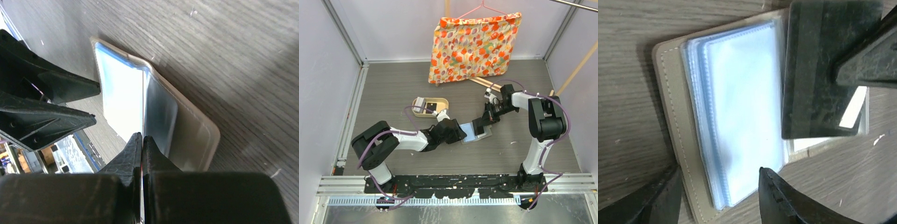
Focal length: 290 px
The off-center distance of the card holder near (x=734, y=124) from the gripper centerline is 9mm to the right.
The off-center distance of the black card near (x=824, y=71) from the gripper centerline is 64mm to the right.
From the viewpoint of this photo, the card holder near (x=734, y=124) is 159mm away.
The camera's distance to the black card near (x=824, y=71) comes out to 175mm.
